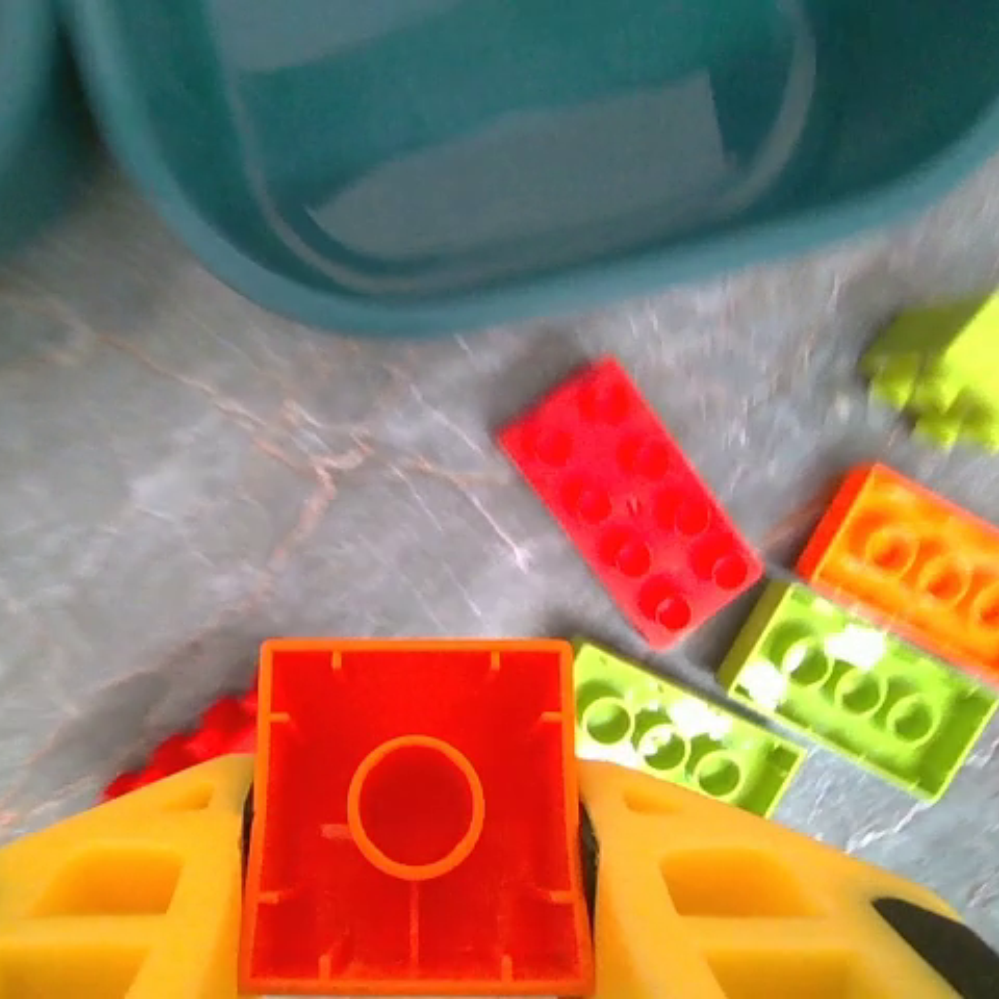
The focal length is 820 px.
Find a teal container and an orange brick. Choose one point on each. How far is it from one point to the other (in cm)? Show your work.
Teal container: pixel (377, 165), depth ≈ 19.2 cm
Orange brick: pixel (950, 581), depth ≈ 20.2 cm
Offset in the image plane ≈ 17.3 cm
Depth offset = 20.2 - 19.2 = 1.0 cm
Straight-line distance = √(offset in the image plane² + depth offset²) = √(17.3² + 1.0²) = 17.3 cm
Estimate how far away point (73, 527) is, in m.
0.201
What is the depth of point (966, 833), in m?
0.221
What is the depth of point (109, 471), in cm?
20.0
